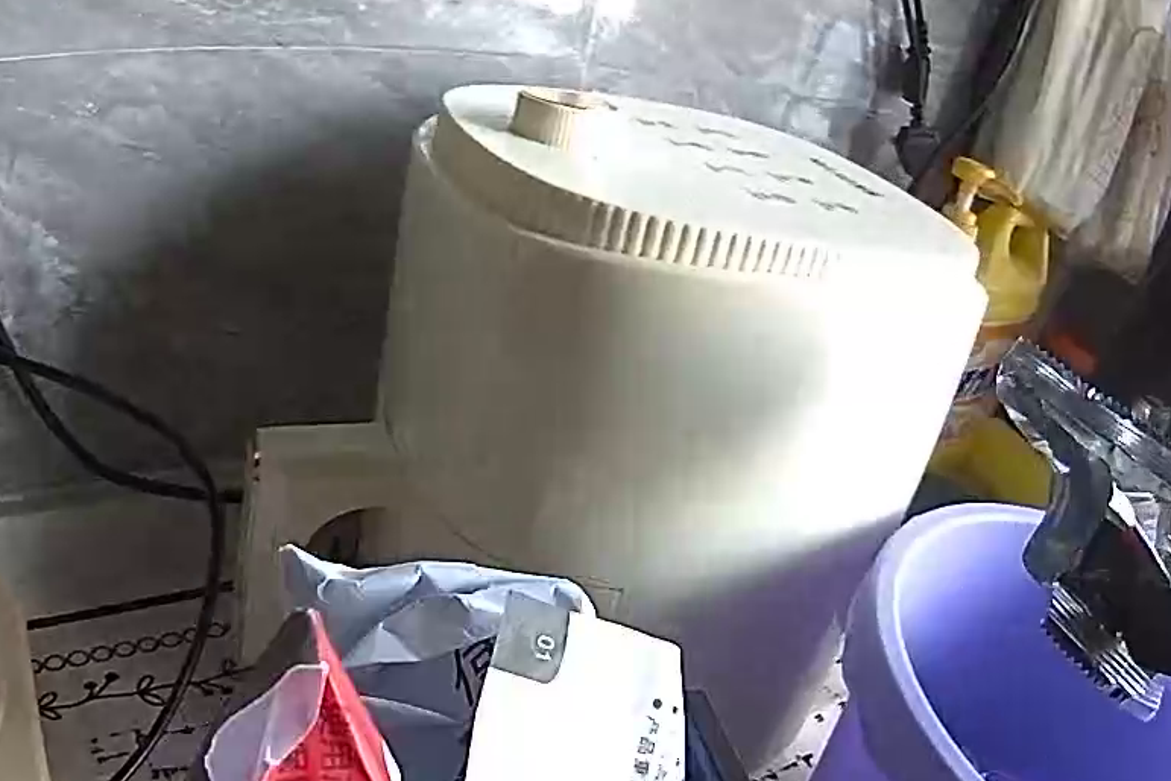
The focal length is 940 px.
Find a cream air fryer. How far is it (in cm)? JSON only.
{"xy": [670, 366], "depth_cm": 25.8}
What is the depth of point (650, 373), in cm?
26.0
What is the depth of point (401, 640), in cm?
10.7
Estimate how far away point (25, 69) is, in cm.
32.1
